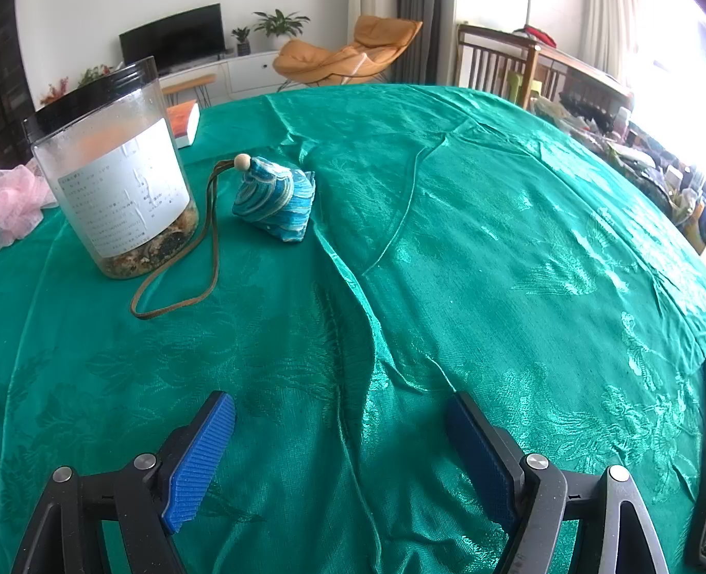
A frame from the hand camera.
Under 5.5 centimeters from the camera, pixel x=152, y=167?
no
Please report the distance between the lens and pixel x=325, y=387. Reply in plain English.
The range from the camera to pixel x=325, y=387 is 11.8 centimeters.
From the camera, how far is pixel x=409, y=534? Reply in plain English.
The z-distance from the camera to pixel x=409, y=534 is 8.0 centimeters.
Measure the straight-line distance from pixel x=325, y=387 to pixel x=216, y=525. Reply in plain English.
The real-world distance between pixel x=325, y=387 and pixel x=216, y=525 is approximately 6.8 centimeters.
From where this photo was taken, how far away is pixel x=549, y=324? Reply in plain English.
Relative to the camera, pixel x=549, y=324 sits at a depth of 14.0 centimeters.
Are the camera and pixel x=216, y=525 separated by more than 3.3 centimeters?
yes
